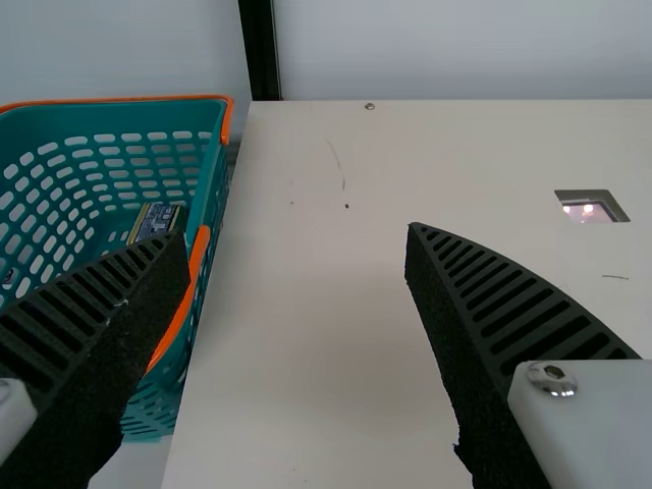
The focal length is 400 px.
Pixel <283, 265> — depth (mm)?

Somewhere near 369mm.

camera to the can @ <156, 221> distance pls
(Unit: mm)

I'd say 515mm.

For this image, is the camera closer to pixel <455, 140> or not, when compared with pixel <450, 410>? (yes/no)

no

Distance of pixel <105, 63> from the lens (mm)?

Around 565mm.

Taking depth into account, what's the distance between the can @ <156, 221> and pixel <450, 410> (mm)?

approx 414mm

